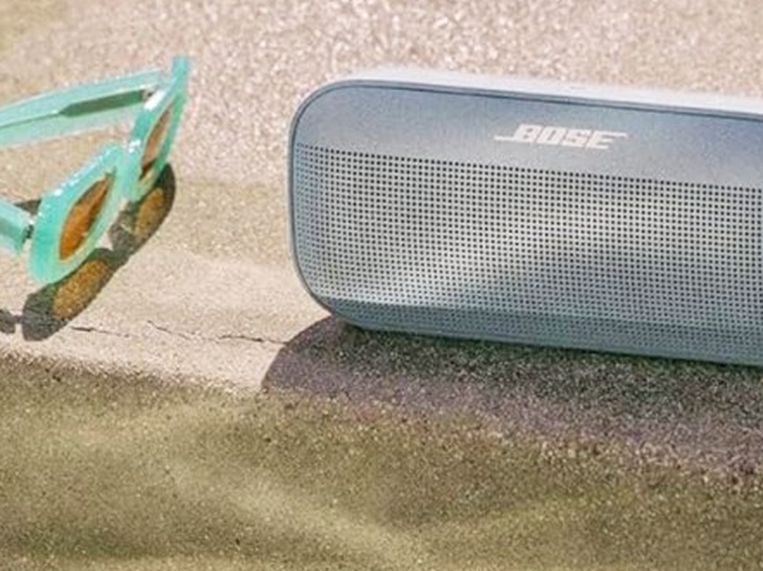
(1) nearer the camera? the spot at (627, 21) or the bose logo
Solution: It looks like the bose logo is nearer.
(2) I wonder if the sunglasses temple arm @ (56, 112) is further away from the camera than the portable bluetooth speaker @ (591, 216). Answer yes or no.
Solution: Yes
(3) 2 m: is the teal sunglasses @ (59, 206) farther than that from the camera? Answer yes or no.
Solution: No
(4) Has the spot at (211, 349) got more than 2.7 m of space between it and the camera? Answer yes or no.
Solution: No
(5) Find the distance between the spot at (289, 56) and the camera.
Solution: Somewhere near 1.45 m.
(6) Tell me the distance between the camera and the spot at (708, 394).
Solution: Depth: 1.15 m.
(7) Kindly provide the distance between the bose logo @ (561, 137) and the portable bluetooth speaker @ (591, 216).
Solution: Estimated: 0.03 m.
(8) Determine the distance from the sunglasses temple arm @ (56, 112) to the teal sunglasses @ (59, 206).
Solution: About 0.12 m.
